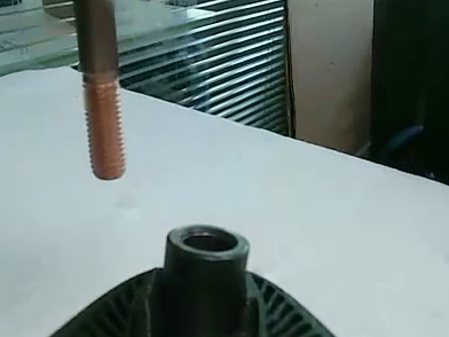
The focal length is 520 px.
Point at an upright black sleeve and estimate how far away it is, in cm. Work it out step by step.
Position in the image: (201, 310)
Opposite edges: (155, 302), (245, 320)
Span in pixels = sqrt((245 - 155)^2 + (320 - 302)^2) = 92 px
Physical span: about 2.2 cm
Depth = focal length * physical span / span in pixels = 520 * 2.2 / 92 = 12.4 cm
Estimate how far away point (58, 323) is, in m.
0.322
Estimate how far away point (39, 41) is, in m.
0.834
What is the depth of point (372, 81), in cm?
183.4
